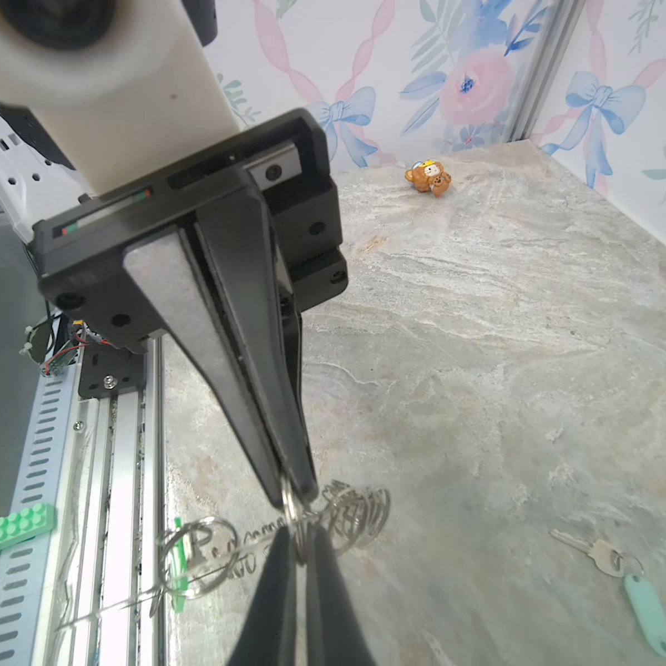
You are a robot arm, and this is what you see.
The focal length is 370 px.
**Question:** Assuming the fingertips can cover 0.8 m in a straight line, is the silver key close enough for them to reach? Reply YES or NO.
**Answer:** YES

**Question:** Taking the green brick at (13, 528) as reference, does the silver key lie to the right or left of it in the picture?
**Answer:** right

